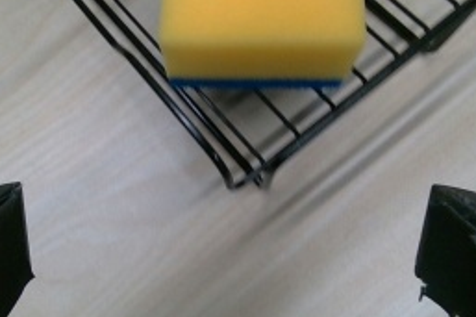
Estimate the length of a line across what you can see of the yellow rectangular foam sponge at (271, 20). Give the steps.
True span: about 6.8 cm
Opposite edges: (160, 20), (363, 20)
Span in pixels = 363 - 160 = 203 px
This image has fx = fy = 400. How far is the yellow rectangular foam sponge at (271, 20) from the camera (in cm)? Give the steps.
Depth = focal length * true span / span in pixels = 400 * 6.8 / 203 = 13.4 cm
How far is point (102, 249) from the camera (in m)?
0.18
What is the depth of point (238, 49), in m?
0.13
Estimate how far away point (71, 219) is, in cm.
19.0
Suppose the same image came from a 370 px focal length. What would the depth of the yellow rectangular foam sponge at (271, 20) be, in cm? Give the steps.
Depth = focal length * true span / span in pixels = 370 * 6.8 / 203 = 12.4 cm
